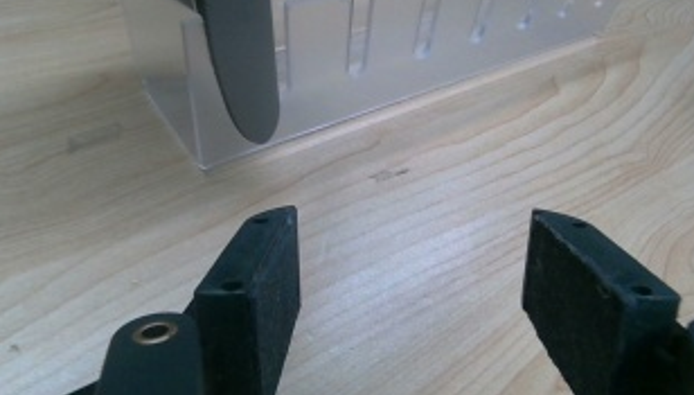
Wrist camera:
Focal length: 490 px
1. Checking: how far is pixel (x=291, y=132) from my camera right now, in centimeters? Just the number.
28.2
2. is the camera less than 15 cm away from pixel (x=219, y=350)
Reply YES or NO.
YES
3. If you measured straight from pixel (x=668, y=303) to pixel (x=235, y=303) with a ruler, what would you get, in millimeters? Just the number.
65
